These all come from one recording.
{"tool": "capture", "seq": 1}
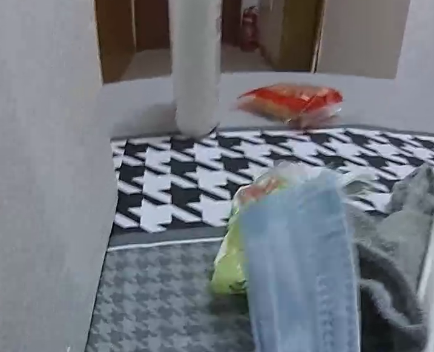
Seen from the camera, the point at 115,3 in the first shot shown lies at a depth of 262.7 centimetres.
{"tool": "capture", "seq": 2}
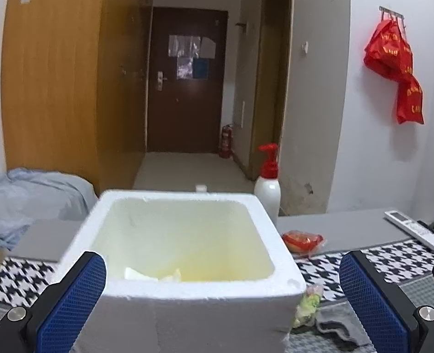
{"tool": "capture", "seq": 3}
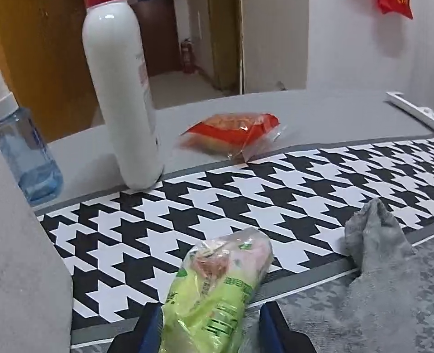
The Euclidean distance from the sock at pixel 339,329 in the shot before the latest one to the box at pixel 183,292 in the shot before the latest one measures 25.4 centimetres.
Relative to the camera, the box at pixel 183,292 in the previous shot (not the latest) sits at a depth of 17.0 centimetres.
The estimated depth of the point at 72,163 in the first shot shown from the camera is 14.5 centimetres.
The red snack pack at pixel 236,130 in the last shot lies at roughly 24.4 centimetres from the camera.
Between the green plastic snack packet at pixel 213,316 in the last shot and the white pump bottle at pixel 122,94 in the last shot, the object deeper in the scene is the white pump bottle.
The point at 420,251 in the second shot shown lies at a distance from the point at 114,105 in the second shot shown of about 175.7 centimetres.
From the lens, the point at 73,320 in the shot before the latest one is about 7.9 centimetres away.
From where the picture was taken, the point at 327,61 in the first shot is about 189.1 centimetres away.
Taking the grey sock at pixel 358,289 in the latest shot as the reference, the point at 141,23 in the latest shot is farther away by 296.4 centimetres.
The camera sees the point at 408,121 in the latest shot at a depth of 32.6 centimetres.
